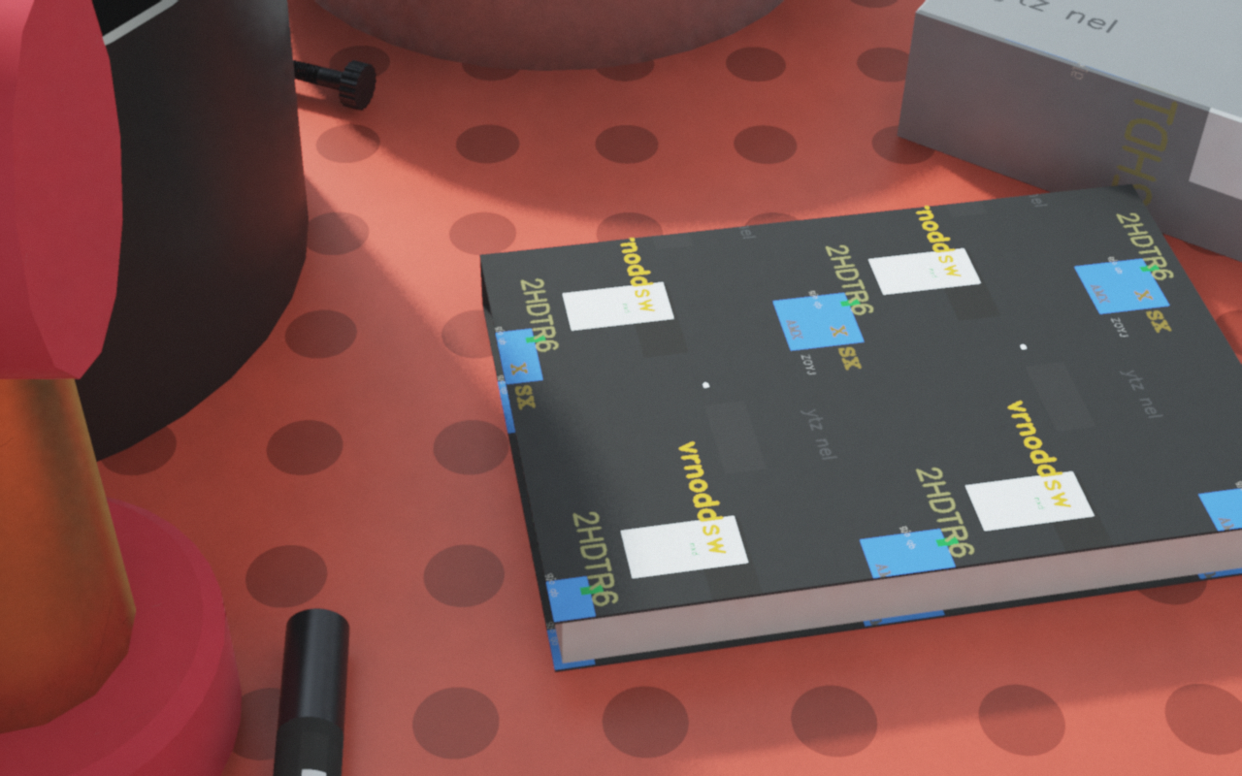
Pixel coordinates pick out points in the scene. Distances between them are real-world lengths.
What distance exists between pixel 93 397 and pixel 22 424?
13.2 centimetres

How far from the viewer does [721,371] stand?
46.3cm

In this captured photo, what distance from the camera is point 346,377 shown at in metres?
0.485

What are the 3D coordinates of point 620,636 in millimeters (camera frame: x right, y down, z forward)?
(0, 56, 416)

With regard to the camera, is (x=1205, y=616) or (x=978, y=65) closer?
(x=1205, y=616)

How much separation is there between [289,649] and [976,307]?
19.7 centimetres

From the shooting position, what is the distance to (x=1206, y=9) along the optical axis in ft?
1.749

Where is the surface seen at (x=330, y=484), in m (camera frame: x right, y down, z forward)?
(-0.072, 0.024, 0.458)

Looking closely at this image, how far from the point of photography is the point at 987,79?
53.2cm

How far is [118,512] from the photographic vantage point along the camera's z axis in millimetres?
404

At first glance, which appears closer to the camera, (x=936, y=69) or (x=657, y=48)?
(x=936, y=69)

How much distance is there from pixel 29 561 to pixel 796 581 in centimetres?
16.7

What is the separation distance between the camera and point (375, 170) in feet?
1.795

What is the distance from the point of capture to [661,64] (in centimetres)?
58.8

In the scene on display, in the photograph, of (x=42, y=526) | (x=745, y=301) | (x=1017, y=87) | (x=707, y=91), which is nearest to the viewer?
(x=42, y=526)

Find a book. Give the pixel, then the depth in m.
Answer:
(862, 422), 0.451 m

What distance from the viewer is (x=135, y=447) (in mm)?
466

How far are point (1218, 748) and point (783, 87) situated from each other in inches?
10.14

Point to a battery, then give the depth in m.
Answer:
[312,695], 0.396 m
